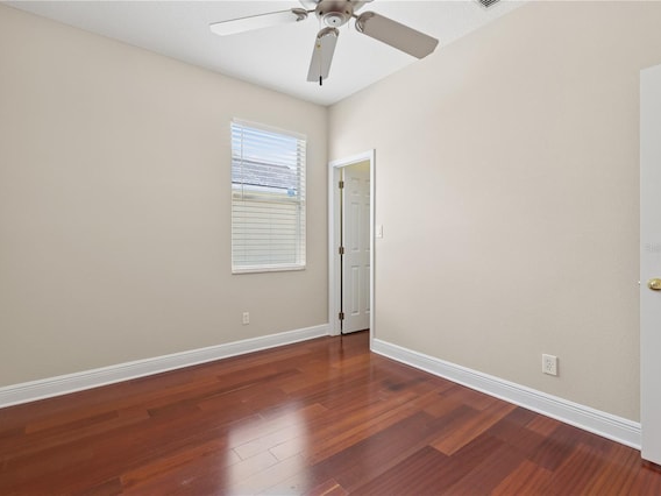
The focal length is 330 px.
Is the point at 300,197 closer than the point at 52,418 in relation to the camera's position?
No

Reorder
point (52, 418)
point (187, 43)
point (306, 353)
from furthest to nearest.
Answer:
1. point (306, 353)
2. point (187, 43)
3. point (52, 418)

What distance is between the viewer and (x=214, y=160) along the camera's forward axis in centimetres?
325

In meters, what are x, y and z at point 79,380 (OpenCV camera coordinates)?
(-2.02, 1.06, 2.52)

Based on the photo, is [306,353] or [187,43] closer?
[187,43]

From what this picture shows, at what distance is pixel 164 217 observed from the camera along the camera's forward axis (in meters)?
2.94

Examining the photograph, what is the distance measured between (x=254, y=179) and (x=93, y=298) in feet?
6.16

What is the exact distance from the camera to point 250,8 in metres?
2.35

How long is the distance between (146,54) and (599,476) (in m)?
4.32

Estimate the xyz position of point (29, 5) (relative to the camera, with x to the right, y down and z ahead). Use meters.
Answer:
(-2.17, -1.75, 2.25)

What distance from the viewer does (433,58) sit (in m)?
3.01

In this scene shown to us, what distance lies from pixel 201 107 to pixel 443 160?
2353 mm

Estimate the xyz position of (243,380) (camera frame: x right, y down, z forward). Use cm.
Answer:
(-76, 115, 281)

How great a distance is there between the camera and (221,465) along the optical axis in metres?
1.73

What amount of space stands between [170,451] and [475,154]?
3.00 metres

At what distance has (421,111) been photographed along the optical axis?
10.2 feet

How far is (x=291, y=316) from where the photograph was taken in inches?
152

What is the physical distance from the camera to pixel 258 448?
1.87 metres

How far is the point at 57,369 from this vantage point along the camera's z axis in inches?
96.1

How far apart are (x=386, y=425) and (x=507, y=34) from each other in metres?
2.95

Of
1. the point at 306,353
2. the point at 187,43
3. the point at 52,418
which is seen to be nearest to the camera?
the point at 52,418

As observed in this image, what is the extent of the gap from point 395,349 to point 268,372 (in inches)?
51.3

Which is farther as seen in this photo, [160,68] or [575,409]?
[160,68]
